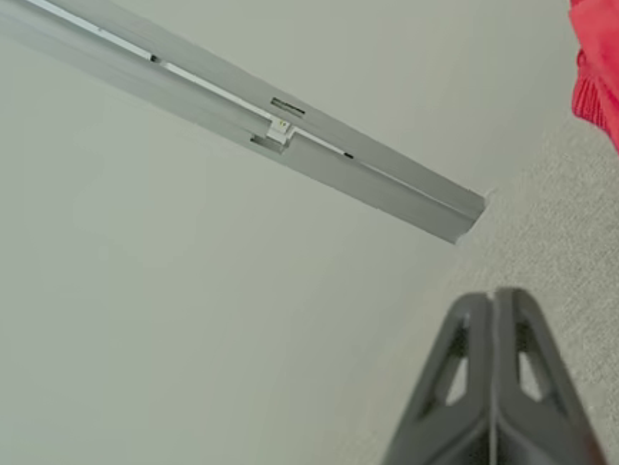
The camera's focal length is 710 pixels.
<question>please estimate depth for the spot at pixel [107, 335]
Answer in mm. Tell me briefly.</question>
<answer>In this image, the depth of the spot at pixel [107, 335] is roughly 969 millimetres.</answer>
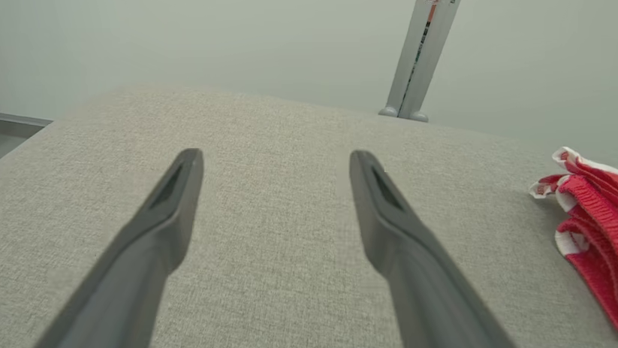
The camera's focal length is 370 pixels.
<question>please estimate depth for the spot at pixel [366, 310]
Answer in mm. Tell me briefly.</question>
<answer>In this image, the depth of the spot at pixel [366, 310] is roughly 242 millimetres.</answer>
